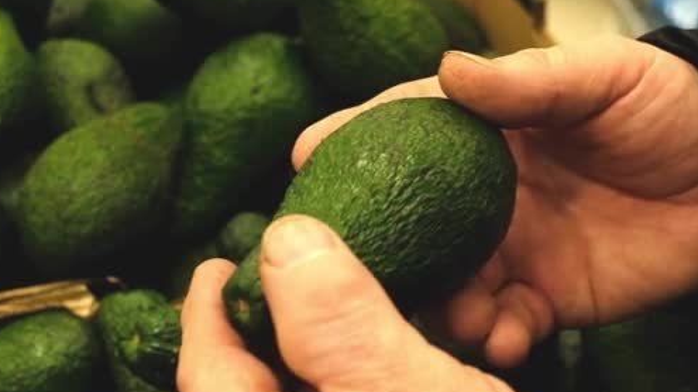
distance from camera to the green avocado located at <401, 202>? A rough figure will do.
Approximately 48 cm
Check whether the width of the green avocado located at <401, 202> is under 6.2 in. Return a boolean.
True
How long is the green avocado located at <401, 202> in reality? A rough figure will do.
Approximately 11 cm
